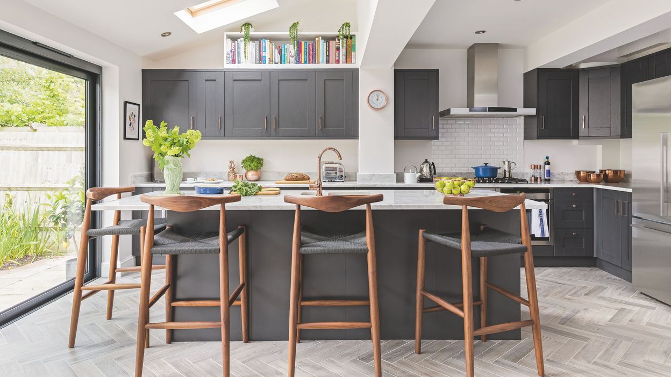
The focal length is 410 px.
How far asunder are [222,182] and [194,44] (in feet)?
9.45

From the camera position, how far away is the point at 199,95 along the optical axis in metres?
5.11

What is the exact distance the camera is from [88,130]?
4.26 m

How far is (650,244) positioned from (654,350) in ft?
4.22

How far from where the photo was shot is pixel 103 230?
2.85 metres

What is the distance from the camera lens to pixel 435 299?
8.07 ft

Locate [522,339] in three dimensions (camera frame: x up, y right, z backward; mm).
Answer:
(-1040, 1292, -2848)

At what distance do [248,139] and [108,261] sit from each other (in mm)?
2118

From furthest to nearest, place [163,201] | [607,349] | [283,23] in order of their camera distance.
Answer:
[283,23]
[607,349]
[163,201]

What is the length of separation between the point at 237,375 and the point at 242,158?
11.7 ft

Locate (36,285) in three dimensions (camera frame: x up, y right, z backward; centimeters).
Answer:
(-83, -255, -354)

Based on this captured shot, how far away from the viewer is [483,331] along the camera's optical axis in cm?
224

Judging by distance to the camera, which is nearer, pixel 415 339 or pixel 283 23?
pixel 415 339

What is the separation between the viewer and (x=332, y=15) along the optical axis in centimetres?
536

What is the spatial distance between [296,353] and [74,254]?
268 centimetres

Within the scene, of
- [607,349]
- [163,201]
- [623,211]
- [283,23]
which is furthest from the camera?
[283,23]

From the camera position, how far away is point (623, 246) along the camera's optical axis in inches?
171

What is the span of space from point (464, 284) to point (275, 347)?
131 centimetres

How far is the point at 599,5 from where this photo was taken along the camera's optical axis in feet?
13.1

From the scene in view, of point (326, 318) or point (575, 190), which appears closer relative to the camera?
point (326, 318)

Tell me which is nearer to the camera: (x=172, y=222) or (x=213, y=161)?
(x=172, y=222)

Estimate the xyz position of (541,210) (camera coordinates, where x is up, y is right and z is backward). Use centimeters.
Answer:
(-26, 237, -474)

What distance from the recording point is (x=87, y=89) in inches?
167
